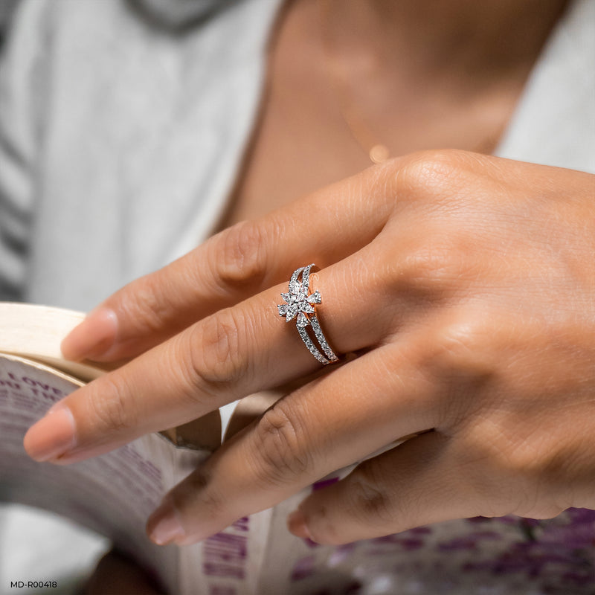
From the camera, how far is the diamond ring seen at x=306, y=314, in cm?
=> roughly 17.6 centimetres
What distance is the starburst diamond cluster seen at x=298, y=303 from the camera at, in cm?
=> roughly 17.7 centimetres
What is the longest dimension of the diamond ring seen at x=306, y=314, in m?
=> roughly 0.019 metres
